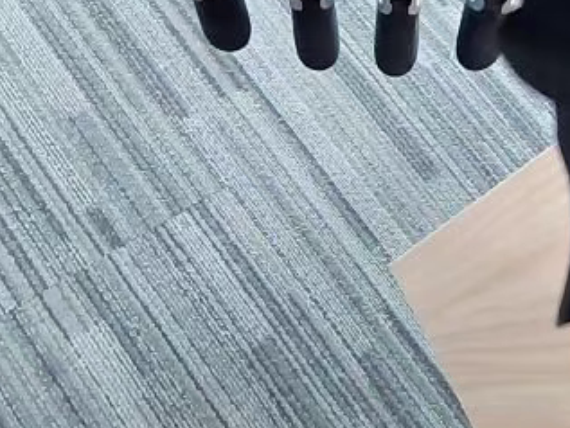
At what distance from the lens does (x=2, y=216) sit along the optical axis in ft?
1.807

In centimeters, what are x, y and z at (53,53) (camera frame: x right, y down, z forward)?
(-24.3, -17.4, 61.7)

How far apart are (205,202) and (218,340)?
141 mm

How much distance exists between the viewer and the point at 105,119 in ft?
1.981

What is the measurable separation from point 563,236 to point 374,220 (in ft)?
1.055

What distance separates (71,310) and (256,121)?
0.875 feet

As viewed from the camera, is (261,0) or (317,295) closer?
(317,295)

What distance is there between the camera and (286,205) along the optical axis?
61.0 cm

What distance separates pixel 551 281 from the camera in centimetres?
33.6

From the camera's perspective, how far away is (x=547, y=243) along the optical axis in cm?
32.6

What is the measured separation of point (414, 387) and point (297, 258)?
0.181m

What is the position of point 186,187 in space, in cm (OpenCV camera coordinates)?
(-10.0, -2.9, 59.5)

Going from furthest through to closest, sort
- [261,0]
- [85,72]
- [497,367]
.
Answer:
[261,0], [85,72], [497,367]

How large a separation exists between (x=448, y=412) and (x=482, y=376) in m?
0.126

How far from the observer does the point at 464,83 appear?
73.1 centimetres

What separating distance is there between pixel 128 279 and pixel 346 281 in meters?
0.214

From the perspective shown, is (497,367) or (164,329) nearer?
(497,367)

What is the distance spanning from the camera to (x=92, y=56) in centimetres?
62.5

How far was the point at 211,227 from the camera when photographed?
586mm

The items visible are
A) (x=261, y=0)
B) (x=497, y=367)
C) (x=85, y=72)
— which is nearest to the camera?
(x=497, y=367)

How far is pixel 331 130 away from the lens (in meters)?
0.657

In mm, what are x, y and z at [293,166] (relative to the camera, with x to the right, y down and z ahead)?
(12, -55, 629)

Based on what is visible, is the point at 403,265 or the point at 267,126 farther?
the point at 267,126
